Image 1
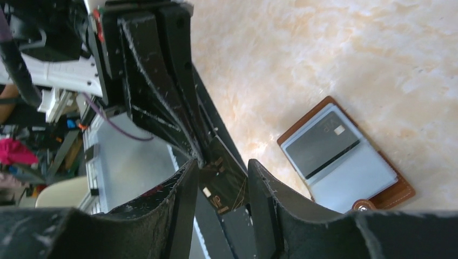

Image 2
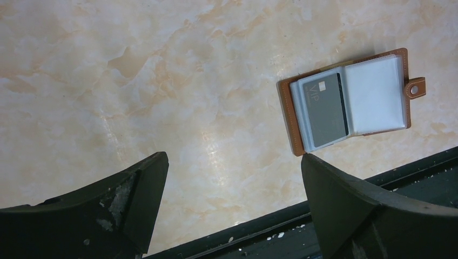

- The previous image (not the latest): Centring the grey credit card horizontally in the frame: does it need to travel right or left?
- left
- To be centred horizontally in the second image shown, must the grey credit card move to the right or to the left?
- left
